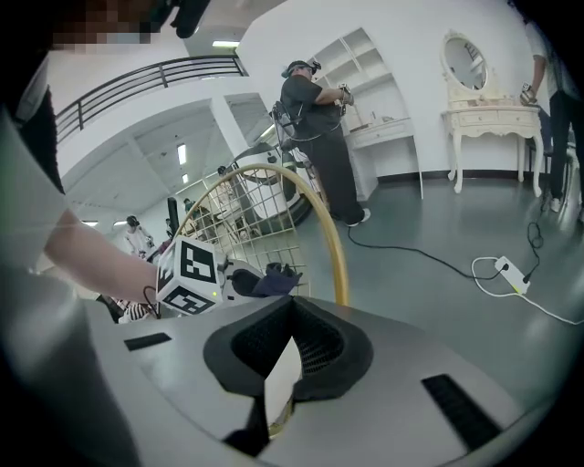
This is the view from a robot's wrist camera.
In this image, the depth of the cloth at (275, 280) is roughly 24 cm.
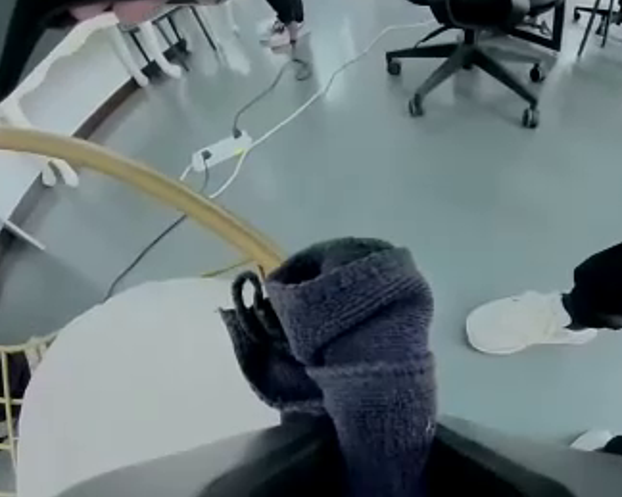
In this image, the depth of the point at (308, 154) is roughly 95 cm.
